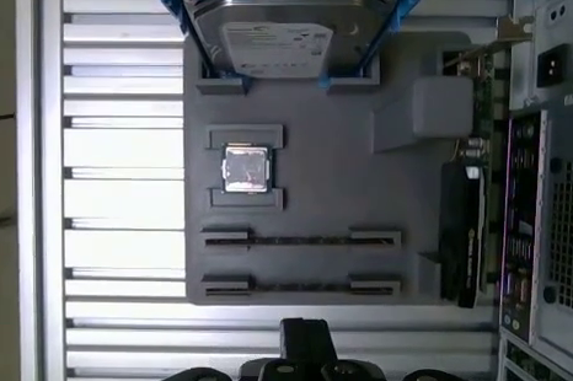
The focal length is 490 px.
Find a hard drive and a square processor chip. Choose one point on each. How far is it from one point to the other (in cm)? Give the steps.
Hard drive: pixel (288, 32), depth ≈ 25.8 cm
Square processor chip: pixel (245, 168), depth ≈ 35.6 cm
Difference in the image plane ≈ 7.2 cm
Depth difference = 35.6 - 25.8 = 9.8 cm
Straight-line distance = sqrt(difference in the image plane^2 + depth difference^2) = sqrt(7.2^2 + 9.8^2) = 12.2 cm
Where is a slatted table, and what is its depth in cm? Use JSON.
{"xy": [116, 368], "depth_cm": 38.4}
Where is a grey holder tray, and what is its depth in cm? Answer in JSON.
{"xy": [349, 191], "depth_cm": 36.7}
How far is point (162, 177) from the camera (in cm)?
37.6
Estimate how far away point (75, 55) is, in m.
0.372
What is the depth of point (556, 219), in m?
0.300
